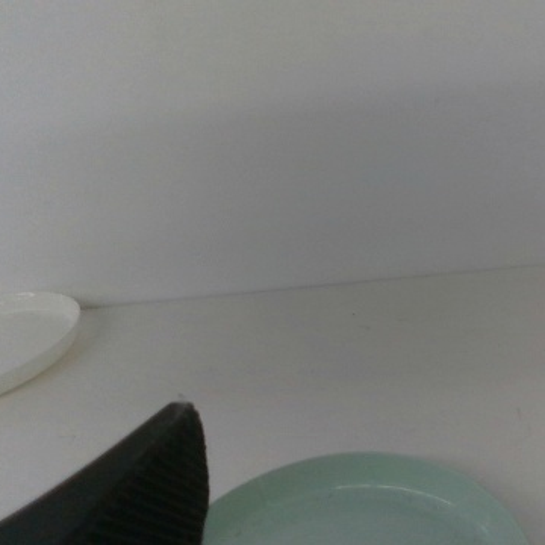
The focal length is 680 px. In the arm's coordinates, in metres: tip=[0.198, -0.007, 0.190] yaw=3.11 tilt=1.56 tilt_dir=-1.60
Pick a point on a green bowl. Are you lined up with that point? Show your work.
Green bowl: at (362, 498)
Going straight down, the gripper lands: below the image
Gap right in the image ≈ -0.037 m
Gap up in the image ≈ 0.214 m
Image right, in the arm's axes = (cos(yaw), sin(yaw)) = (cos(3.11), sin(3.11)) = (-1.000, 0.032)
Image up, in the arm's axes = (-sin(yaw), cos(yaw)) = (-0.032, -1.000)
Move = gap right × image right + gap up × image up = -0.037 × (-1.000, 0.032) + 0.214 × (-0.032, -1.000) = (0.030, -0.215) m
Goal = tip + move = (0.198, -0.007) + (0.030, -0.215) = (0.228, -0.222) m
Distance to move = √(0.030² + (-0.215)²) = 0.217 m
Lined up (within 0.02 m)? 0.217 ≥ 0.02, so no
